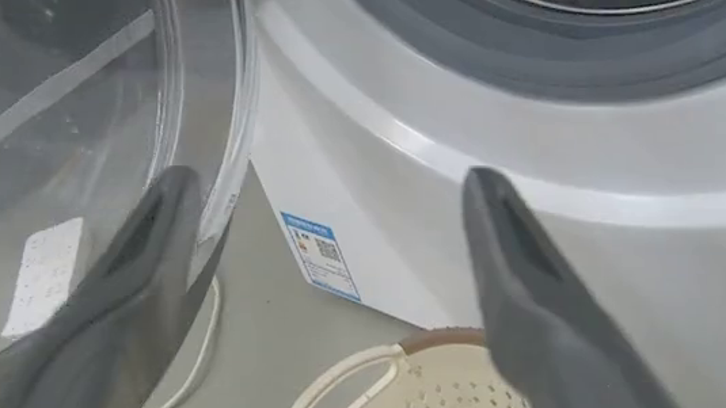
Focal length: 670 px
The spot at column 638, row 273 is at a depth of 449 millimetres.
Measured in 3D, the distance from the spot at column 661, row 132 to the spot at column 714, row 216 is 55 millimetres.
The camera is separated from the spot at column 555, row 157 by 446 millimetres.
Along the camera's viewing axis, the spot at column 714, row 216 is 389 millimetres out.
Ranking the spot at column 718, row 52 and the spot at column 295, row 363 by depth, the farther comes out as the spot at column 295, row 363.
